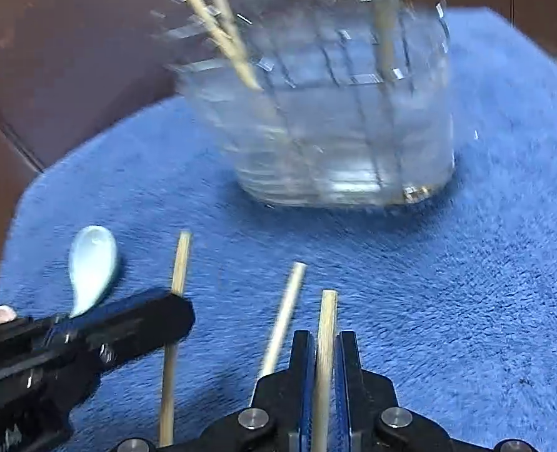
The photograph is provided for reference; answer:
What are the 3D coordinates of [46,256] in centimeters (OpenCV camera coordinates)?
(-22.0, 2.6, 31.4)

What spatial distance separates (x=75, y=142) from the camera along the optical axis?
0.425 m

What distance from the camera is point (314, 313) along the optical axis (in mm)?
198

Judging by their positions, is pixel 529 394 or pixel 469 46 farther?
pixel 469 46

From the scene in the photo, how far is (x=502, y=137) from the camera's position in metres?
0.223

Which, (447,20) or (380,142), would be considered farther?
(447,20)

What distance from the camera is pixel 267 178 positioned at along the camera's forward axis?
229 mm

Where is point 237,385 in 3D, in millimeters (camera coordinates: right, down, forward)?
(-23, 82, 188)

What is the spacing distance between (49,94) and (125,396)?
1.146ft

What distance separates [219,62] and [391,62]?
8.3 centimetres

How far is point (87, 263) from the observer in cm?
26.2

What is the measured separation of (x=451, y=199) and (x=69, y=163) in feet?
1.309

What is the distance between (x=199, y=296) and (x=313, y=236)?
0.078 meters

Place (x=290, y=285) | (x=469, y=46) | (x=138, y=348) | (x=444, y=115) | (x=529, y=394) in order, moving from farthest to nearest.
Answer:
(x=469, y=46)
(x=290, y=285)
(x=444, y=115)
(x=529, y=394)
(x=138, y=348)

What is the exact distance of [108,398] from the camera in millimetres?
207

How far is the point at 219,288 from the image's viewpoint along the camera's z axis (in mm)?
227

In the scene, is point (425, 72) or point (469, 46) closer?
point (425, 72)

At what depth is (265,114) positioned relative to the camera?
182 mm

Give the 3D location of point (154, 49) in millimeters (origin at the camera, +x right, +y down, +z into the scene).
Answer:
(-149, -206, 400)

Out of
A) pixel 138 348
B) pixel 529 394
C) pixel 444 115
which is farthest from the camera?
pixel 444 115

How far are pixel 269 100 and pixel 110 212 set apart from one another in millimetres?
202

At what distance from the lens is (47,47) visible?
1.099 feet

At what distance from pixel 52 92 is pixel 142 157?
16.6cm
